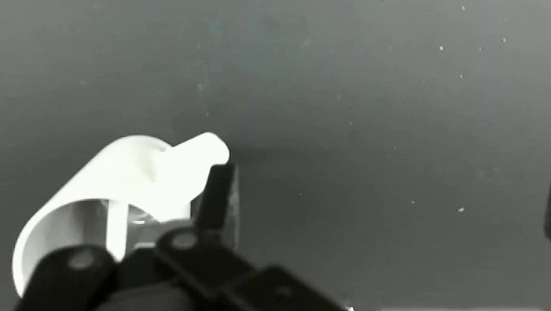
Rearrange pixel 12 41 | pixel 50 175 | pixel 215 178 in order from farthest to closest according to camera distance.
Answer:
pixel 50 175, pixel 12 41, pixel 215 178

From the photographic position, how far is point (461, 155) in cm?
42.5

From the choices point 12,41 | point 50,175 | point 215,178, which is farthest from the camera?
point 50,175

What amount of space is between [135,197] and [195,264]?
188 millimetres

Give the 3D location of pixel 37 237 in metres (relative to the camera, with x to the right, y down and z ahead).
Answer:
(-0.118, 0.040, 0.293)

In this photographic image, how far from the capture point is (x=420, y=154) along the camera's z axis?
423 mm

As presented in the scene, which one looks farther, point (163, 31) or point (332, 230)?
point (332, 230)

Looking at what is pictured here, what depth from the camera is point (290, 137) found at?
41.4cm

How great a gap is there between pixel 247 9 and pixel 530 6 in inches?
7.78

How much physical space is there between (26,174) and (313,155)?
0.203m

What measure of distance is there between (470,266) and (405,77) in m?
0.162

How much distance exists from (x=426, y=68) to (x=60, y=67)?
25.3cm

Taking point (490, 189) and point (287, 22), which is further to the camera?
point (490, 189)

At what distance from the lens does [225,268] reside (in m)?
0.108

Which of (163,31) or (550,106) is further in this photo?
(550,106)

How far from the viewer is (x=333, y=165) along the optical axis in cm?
42.2

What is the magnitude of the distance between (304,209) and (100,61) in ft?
0.588

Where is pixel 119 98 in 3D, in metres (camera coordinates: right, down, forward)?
(-0.108, -0.039, 0.399)

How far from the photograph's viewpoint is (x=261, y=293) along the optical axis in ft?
0.309

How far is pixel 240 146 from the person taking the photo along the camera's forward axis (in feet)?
1.358

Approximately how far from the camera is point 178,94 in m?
0.400

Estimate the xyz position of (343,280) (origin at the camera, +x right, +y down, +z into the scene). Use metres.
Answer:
(0.053, 0.096, 0.452)

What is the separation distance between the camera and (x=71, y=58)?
38.9 centimetres
